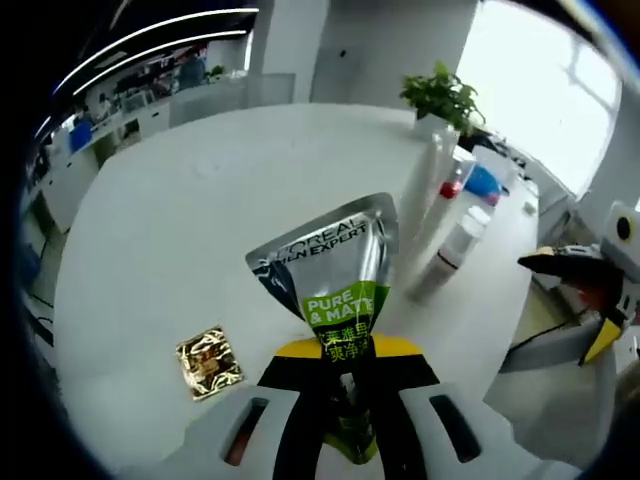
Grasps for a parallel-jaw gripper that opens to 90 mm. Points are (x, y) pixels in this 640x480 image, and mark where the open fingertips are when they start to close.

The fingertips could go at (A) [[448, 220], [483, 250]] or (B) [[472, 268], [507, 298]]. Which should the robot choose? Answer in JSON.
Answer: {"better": "A", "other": "misses"}

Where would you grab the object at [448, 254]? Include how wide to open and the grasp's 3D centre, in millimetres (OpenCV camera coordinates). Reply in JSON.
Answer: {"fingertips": [[444, 226], [479, 256]], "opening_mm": 50, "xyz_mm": [125, -5, 195]}

